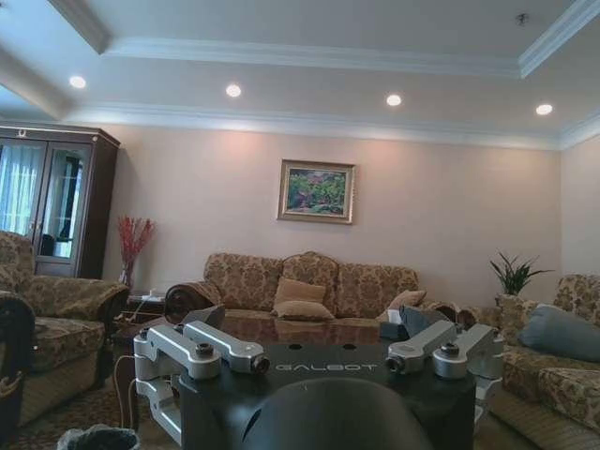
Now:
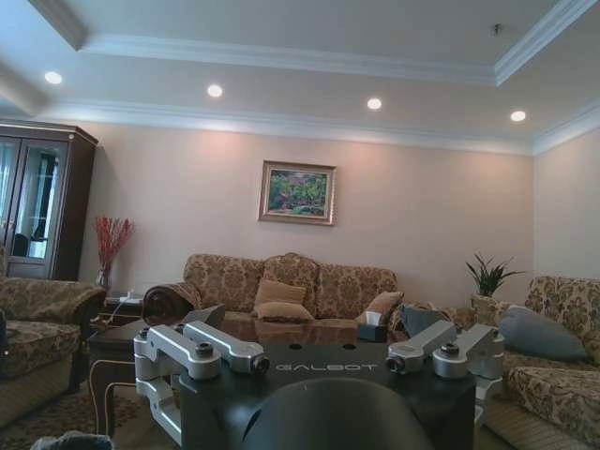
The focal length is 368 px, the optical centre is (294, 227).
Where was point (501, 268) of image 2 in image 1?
[526, 267]
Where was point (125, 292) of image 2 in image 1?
[147, 290]
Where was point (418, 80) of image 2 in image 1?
[439, 74]
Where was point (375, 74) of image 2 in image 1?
[395, 70]
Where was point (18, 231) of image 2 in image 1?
[45, 231]
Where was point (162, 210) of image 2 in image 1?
[182, 210]
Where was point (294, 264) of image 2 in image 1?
[314, 263]
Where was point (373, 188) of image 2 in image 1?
[393, 186]
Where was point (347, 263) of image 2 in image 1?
[367, 262]
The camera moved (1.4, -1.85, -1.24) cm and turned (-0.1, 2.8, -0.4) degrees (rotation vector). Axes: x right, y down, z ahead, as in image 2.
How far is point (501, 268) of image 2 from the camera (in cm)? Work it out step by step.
Match in image 1: (526, 267)
Lens distortion: small
With the camera's turn undone = (526, 267) rotated by (0.1, -2.8, 0.4) degrees = (501, 267)
Shift in y = 267 − 268 = -1 px, too small to triangulate
Depth ≈ 350.3 cm
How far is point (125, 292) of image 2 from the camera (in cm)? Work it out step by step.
Match in image 1: (147, 290)
Lens distortion: small
With the camera's turn undone = (147, 290) rotated by (0.1, -2.8, 0.4) degrees = (125, 290)
Shift in y = 290 − 292 = -2 px, too small to triangulate
Depth ≈ 366.6 cm
